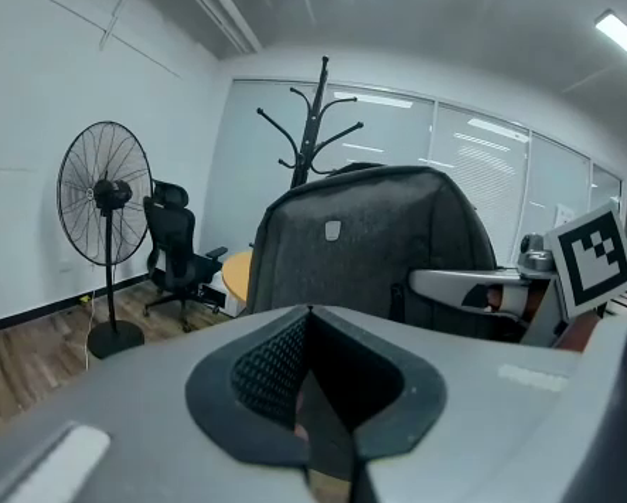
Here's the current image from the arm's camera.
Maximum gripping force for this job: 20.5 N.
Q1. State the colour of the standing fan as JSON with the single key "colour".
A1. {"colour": "black"}

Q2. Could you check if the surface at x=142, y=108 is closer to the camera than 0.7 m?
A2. no

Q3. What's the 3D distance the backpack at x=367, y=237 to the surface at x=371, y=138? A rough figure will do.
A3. 1.8 m

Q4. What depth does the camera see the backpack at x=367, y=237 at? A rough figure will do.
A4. 0.2 m

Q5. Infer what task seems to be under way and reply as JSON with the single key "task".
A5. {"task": "handling a backpack with grippers"}

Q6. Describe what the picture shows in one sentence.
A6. A wide-angle view over a gripper's dark jaws shows a dark grey bag in an office, with a coat stand, a standing fan, an office chair and frosted glass panels behind it, and a black-and-white square marker on a device at the right.

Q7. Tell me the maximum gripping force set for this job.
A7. 20.5 N

